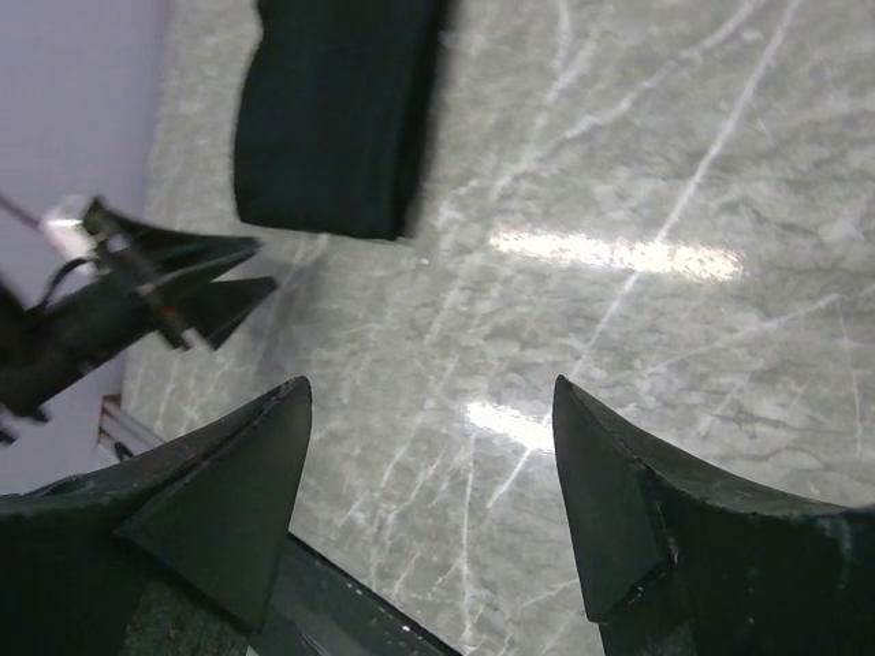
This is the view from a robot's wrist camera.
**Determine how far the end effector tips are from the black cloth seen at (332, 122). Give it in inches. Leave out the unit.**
14

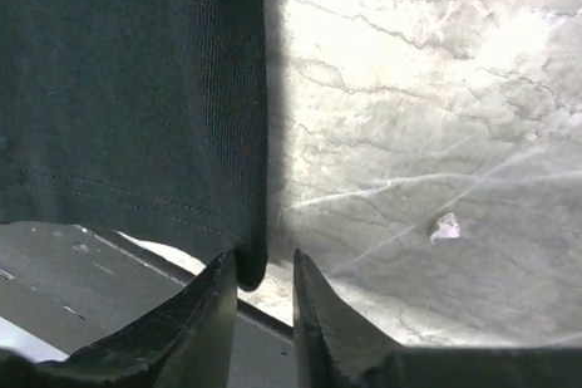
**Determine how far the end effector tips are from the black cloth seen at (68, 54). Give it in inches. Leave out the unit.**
3

